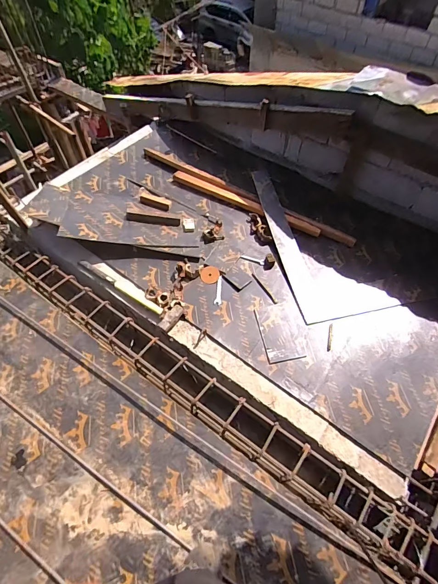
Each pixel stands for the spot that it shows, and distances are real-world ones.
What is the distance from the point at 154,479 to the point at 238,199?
1587 mm

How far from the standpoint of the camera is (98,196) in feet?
6.66

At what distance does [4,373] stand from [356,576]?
1573mm

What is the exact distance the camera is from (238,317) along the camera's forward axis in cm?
167.2

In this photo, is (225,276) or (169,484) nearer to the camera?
(169,484)

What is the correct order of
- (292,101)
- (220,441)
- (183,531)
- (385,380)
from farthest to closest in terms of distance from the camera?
(292,101) → (385,380) → (220,441) → (183,531)

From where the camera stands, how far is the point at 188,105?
237.7 centimetres

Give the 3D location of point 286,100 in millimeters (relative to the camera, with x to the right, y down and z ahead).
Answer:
(423, -1194, 2075)

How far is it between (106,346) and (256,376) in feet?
2.34

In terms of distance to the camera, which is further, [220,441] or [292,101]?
[292,101]

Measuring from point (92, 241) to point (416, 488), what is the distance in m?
1.89

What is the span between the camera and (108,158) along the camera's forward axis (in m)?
2.30

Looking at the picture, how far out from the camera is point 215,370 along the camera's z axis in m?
1.54

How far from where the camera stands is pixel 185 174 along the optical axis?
2.27m

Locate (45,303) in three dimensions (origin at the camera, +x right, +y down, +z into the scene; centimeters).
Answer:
(-87.9, 5.9, 168.5)

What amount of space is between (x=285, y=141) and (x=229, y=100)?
0.48m

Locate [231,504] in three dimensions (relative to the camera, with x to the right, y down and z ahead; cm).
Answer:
(4.5, 78.1, 122.0)

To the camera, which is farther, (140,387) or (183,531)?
(140,387)

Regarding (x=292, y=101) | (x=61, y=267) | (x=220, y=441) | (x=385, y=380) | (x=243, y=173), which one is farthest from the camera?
(x=243, y=173)

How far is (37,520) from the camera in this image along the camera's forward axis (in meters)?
1.20

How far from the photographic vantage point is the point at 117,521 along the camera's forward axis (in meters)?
1.20

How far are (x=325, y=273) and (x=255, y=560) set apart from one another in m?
1.35

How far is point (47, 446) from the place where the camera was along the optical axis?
1.33 metres
